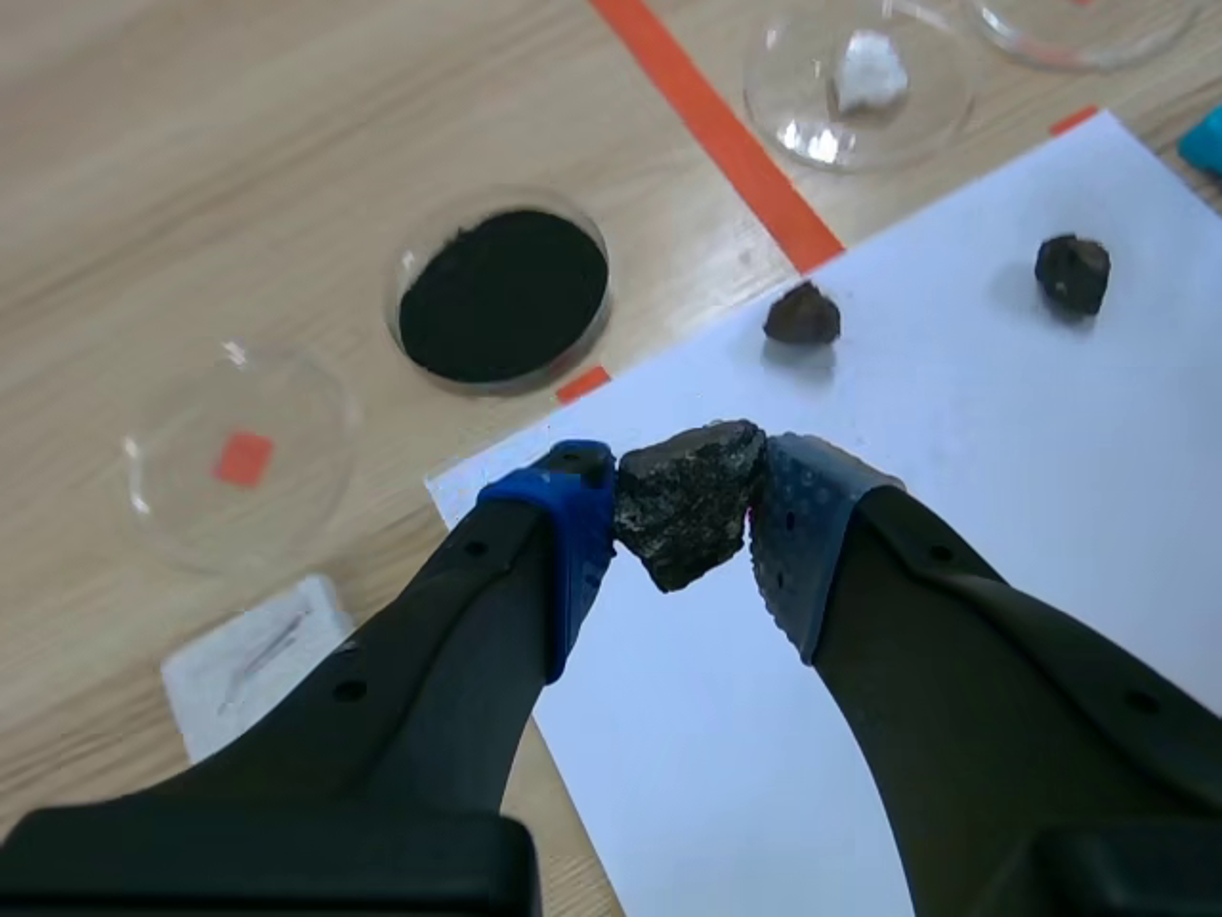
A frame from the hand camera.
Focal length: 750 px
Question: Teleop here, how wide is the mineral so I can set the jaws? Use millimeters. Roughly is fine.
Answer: 23

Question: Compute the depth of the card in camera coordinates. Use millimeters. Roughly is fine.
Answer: 245

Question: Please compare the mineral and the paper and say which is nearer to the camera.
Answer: mineral

